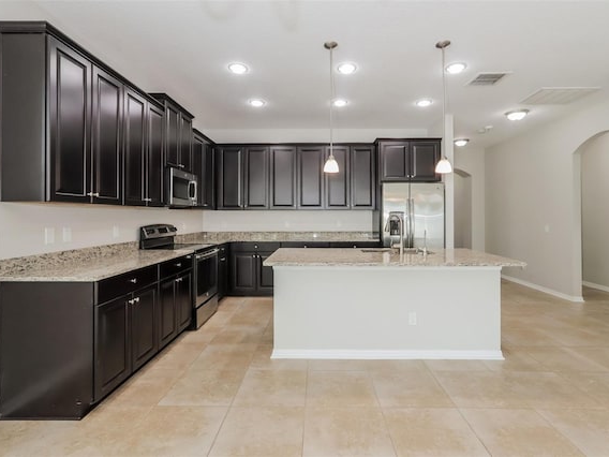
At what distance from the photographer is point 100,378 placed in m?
2.31

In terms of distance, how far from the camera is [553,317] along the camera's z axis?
4313mm

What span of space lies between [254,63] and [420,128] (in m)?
3.39

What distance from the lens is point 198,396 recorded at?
249cm

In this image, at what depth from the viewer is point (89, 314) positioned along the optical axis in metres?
2.23

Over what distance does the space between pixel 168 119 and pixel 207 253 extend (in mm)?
1609

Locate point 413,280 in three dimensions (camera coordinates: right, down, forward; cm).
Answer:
(98, 47, 313)

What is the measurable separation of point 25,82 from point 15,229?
93 centimetres

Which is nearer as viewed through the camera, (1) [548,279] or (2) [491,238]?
(1) [548,279]

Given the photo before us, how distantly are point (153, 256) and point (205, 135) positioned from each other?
110 inches

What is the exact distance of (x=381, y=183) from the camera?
209 inches

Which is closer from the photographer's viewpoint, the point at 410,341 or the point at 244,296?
the point at 410,341

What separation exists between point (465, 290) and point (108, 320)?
9.36ft

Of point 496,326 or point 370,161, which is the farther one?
point 370,161

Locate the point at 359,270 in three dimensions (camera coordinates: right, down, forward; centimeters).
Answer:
(50, 38, 313)

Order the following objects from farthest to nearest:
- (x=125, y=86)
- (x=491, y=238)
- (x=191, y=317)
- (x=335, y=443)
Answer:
(x=491, y=238) > (x=191, y=317) > (x=125, y=86) > (x=335, y=443)

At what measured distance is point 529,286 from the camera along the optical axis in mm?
6124

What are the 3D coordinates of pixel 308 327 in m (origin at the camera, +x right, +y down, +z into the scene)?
(0.04, 0.90, 3.18)

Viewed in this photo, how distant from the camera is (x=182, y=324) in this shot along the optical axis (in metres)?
3.67

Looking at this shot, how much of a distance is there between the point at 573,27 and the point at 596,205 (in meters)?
4.43

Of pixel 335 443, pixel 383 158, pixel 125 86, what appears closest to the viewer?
pixel 335 443

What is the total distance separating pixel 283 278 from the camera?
10.5 ft

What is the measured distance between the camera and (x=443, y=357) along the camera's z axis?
3073 mm
